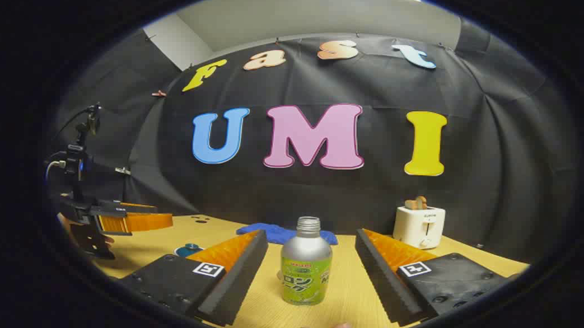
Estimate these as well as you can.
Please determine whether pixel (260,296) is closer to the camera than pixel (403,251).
No
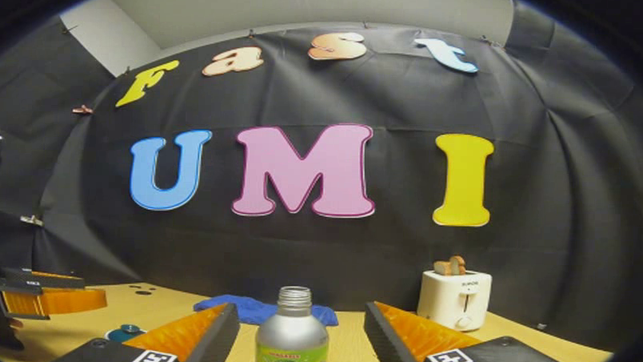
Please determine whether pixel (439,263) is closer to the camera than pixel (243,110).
Yes
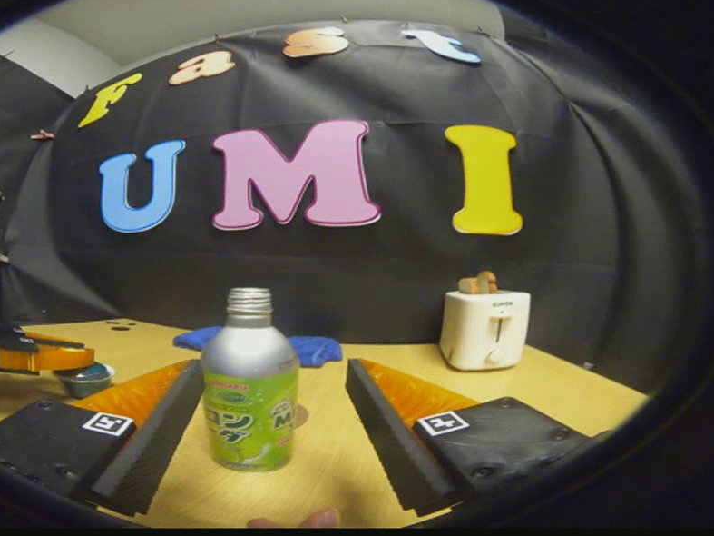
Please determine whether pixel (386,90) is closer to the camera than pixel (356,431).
No
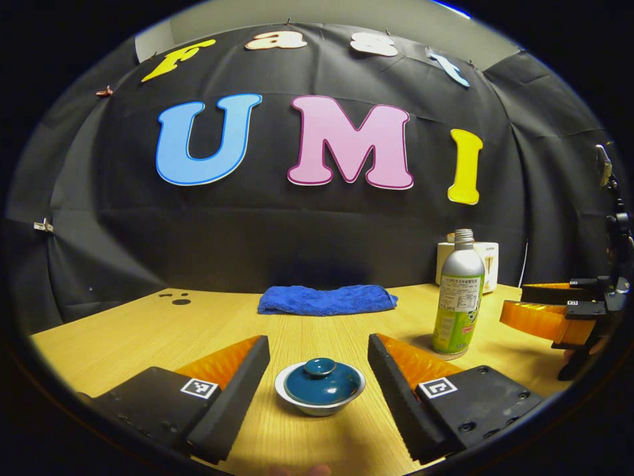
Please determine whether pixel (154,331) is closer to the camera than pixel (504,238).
Yes
